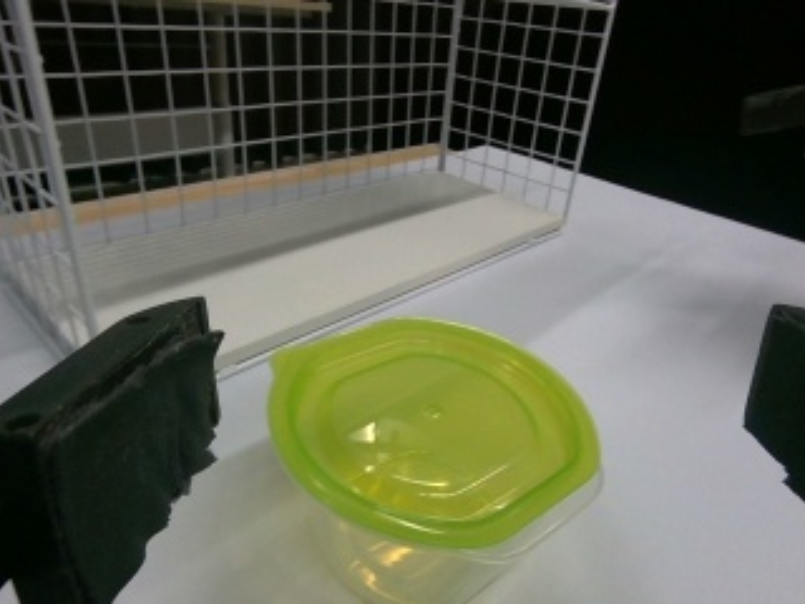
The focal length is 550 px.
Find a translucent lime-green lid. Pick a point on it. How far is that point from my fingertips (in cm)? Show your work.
Where the fingertips would meet: pixel (476, 338), depth ≈ 11.4 cm
Translucent lime-green lid: pixel (436, 434), depth ≈ 17.6 cm
Forward = object depth - fingertip depth = 17.6 - 11.4 = 6.2 cm
Right of the fingertips ≈ -0.8 cm
Down from the fingertips ≈ 3.5 cm
Total distance = √(forward² + right² + down²) = √(6.2² + (-0.8)² + 3.5²) = 7.2 cm
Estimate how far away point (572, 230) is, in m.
0.515
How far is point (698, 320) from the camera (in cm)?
38.8
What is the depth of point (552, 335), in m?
0.349
